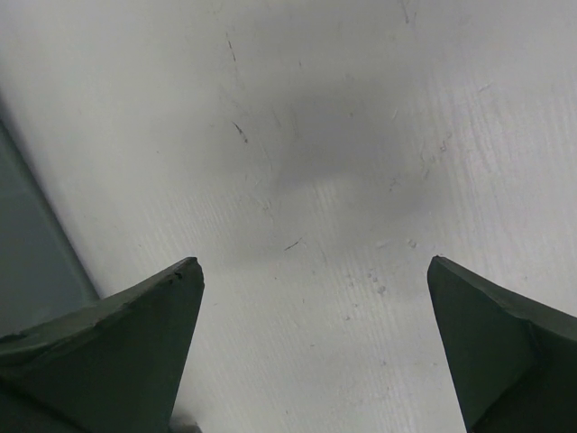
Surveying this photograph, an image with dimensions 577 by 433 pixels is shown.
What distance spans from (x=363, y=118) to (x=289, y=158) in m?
0.045

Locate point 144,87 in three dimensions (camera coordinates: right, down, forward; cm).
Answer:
(-7.8, -7.1, 22.0)

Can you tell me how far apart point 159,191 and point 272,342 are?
115mm

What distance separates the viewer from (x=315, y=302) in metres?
0.230

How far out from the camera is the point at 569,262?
0.190 meters

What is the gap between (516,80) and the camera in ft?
0.576

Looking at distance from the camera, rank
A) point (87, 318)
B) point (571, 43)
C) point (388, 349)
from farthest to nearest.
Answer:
point (388, 349) > point (571, 43) > point (87, 318)

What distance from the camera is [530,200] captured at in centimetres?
18.7

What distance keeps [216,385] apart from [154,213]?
0.122 metres

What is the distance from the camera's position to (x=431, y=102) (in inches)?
7.37

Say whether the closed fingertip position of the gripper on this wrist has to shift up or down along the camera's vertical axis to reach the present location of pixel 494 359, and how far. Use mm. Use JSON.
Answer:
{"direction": "down", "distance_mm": 17}

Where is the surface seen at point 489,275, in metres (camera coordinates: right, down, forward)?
(0.110, 0.032, 0.201)

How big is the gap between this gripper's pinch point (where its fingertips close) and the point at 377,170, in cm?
7.7

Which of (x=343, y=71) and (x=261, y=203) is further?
(x=261, y=203)

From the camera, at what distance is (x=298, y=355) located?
0.795ft

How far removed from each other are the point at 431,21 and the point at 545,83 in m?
0.062

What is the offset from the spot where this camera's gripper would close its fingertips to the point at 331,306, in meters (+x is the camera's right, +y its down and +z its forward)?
(0.014, 0.035, 0.080)

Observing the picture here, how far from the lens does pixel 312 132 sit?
0.205 meters

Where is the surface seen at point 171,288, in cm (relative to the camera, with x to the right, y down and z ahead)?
(-3.5, 2.2, 12.2)

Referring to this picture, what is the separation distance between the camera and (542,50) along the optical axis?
17.0 centimetres

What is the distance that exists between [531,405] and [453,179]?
0.137 metres

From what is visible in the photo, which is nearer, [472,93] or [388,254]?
[472,93]

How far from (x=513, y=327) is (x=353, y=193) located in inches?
5.20

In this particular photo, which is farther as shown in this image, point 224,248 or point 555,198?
point 224,248

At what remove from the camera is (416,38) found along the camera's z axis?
182 millimetres

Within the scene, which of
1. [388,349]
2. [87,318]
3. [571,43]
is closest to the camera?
[87,318]

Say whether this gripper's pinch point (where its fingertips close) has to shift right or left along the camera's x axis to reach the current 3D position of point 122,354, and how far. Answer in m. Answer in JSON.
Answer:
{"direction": "left", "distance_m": 0.050}
